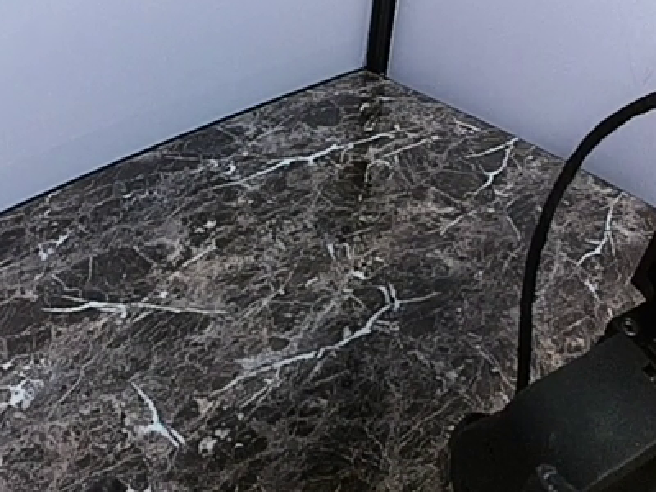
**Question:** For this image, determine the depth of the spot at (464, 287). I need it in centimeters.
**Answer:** Approximately 53.3 centimeters

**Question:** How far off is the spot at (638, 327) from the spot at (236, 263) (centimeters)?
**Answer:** Approximately 41.6 centimeters

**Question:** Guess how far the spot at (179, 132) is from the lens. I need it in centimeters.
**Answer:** Approximately 74.1 centimeters

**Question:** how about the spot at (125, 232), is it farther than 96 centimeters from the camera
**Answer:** No

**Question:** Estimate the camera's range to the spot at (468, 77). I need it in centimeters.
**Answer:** Approximately 88.0 centimeters

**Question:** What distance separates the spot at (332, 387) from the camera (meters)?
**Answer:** Approximately 0.434 meters

